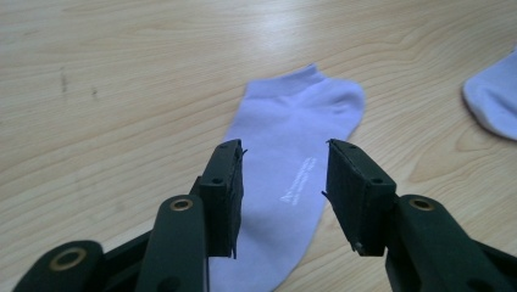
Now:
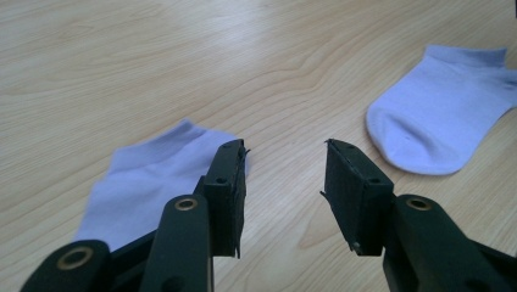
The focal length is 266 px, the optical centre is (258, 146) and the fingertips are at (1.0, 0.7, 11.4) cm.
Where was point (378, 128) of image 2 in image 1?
[477, 99]
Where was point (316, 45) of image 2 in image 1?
[413, 26]
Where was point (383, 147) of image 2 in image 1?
[483, 115]
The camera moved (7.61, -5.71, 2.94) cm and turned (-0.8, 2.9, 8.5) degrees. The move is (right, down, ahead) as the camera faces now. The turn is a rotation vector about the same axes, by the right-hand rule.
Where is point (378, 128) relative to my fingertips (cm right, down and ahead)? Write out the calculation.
In image 1: (477, 99)
Lens distortion: small
Without the rotation = (477, 99) rotated by (0.8, -2.9, -8.5) degrees = (447, 67)
Shift in x = 447 - 378 = 69 px
Pixels from centre = 447 - 258 = 189 px
Depth = (focal length · move right - pixels from centre · move ahead) / shift = (266 · 7.61 - 189 · 2.94) / 69 = (2024.26 - 555.66) / 69 = 1468.6 / 69 = 21.3 cm
Right of the camera = (x - centre x) · depth / focal length = (378 - 258) · 21.3 / 266 = 9.6 cm
Down from the camera = (y - centre y) · depth / focal length = (128 - 146) · 21.3 / 266 = -1.4 cm
From the fingertips = (right, down, depth) - fingertips = (9.6, -1.4, 21.3) - (1.0, 0.7, 11.4) = (8.6, -2.1, 9.9) cm
Would the fingertips close on that exact spot? no
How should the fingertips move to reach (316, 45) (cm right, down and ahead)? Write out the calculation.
In image 1: (413, 26)
Lens distortion: small
Without the rotation = (413, 26) rotated by (0.8, -2.9, -8.5) degrees = (377, 4)
Shift in x = 377 - 316 = 61 px
Pixels from centre = 377 - 258 = 119 px
Depth = (focal length · move right - pixels from centre · move ahead) / shift = (266 · 7.61 - 119 · 2.94) / 61 = (2024.26 - 349.86) / 61 = 1674.4 / 61 = 27.4 cm
Right of the camera = (x - centre x) · depth / focal length = (316 - 258) · 27.4 / 266 = 6.0 cm
Down from the camera = (y - centre y) · depth / focal length = (45 - 146) · 27.4 / 266 = -10.4 cm
From the fingertips = (right, down, depth) - fingertips = (6.0, -10.4, 27.4) - (1.0, 0.7, 11.4) = (5.0, -11.1, 16.0) cm
Would the fingertips close on that exact spot? no
